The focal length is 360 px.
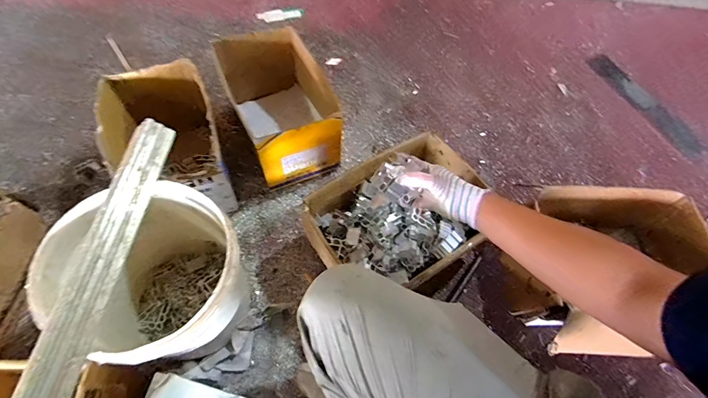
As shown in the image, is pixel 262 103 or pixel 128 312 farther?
pixel 262 103

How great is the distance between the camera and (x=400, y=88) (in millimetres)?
1239

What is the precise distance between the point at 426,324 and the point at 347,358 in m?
0.110

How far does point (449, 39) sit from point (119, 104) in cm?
112.0

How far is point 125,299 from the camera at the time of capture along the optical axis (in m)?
0.808

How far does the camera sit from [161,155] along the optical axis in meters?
0.648

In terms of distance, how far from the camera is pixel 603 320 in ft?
1.478

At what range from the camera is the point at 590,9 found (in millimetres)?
1511

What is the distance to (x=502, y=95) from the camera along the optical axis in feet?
4.084

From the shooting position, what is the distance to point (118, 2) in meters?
1.356

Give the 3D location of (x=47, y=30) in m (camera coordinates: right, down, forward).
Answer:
(-1.093, -0.601, 1.285)

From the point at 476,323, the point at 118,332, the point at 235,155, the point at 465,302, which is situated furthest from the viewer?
the point at 235,155

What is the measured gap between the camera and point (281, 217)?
3.223 feet

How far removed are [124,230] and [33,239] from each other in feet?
1.373

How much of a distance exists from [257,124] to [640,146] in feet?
4.013

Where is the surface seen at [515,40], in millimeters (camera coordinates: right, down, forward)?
(624, -612, 1388)

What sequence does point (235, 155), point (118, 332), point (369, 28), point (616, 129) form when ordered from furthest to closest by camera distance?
1. point (369, 28)
2. point (616, 129)
3. point (235, 155)
4. point (118, 332)

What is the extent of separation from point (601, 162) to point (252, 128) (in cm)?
109.3

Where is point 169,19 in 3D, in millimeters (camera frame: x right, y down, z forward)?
(-684, -669, 1337)

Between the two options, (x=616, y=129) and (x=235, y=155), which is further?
(x=616, y=129)

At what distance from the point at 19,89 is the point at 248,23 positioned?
763 mm

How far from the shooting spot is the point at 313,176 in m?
1.045

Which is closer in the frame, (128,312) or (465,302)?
(128,312)
